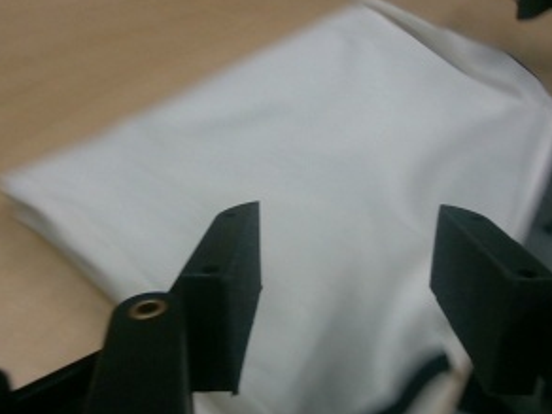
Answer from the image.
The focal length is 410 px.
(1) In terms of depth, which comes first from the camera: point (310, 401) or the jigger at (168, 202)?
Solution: Can't see any jigger.
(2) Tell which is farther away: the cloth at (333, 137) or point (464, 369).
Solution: The cloth at (333, 137).
